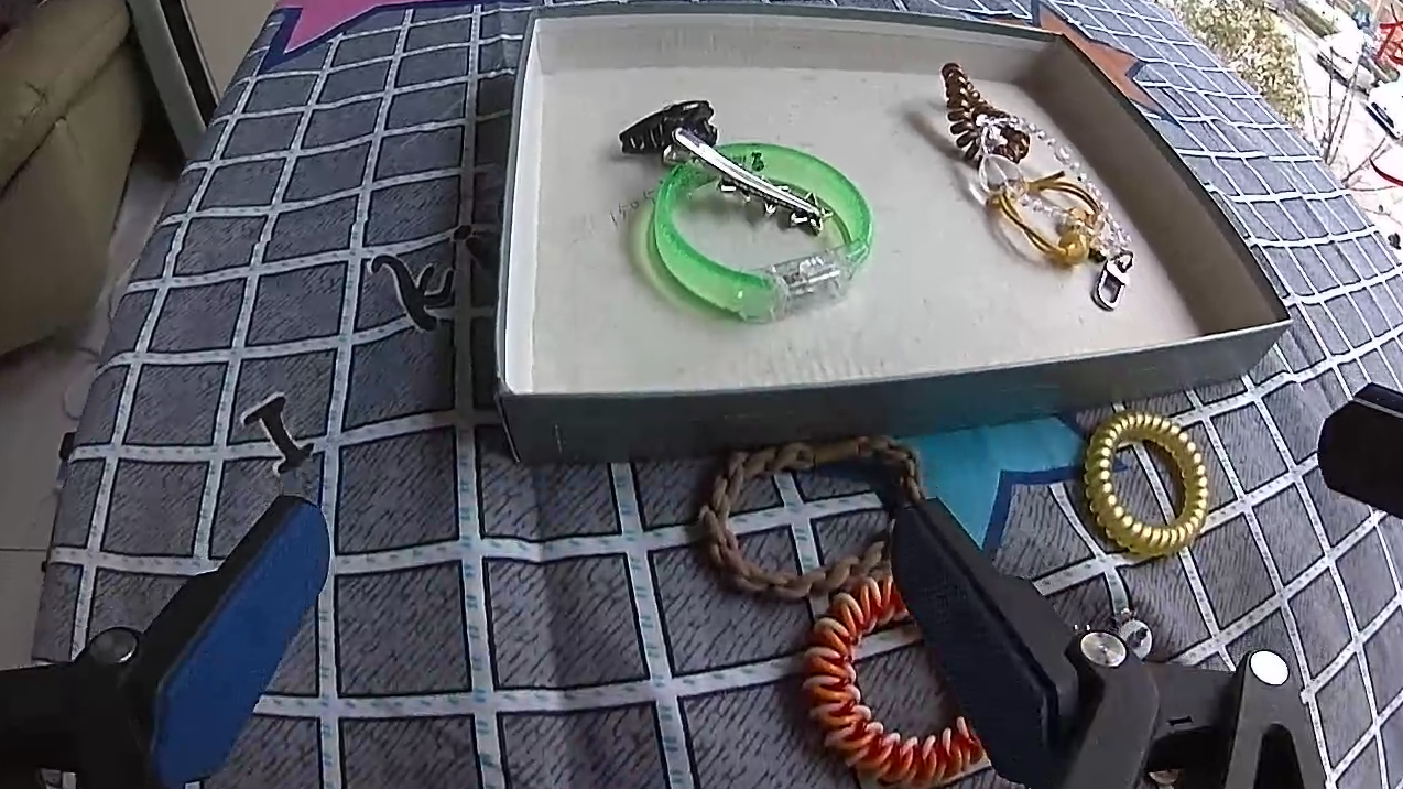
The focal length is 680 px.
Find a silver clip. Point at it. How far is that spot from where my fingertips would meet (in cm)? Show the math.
Where the fingertips would meet: at (607, 484), depth ≈ 13.1 cm
Silver clip: at (800, 213), depth ≈ 23.3 cm
Forward = object depth − fingertip depth = 23.3 − 13.1 = 10.2 cm
Right of the fingertips ≈ 6.8 cm
Down from the fingertips ≈ -6.8 cm
Straight-line distance = √(forward² + right² + down²) = √(10.2² + 6.8² + (-6.8)²) = 14.0 cm
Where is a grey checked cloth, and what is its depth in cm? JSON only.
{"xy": [524, 735], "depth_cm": 13.2}
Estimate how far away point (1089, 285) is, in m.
0.217
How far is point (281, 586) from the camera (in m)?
0.087
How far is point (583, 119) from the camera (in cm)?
28.4
